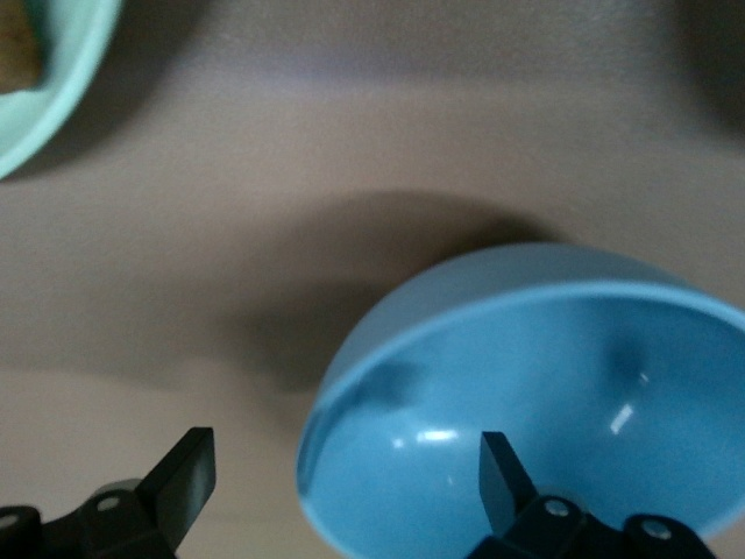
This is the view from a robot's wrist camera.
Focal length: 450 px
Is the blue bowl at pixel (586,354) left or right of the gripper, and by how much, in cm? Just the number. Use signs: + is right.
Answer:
8.6
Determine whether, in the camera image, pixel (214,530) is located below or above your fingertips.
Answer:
below
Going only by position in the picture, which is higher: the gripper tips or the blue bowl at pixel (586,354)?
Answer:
the blue bowl at pixel (586,354)
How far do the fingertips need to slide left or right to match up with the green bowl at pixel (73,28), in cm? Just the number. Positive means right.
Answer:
-6.0
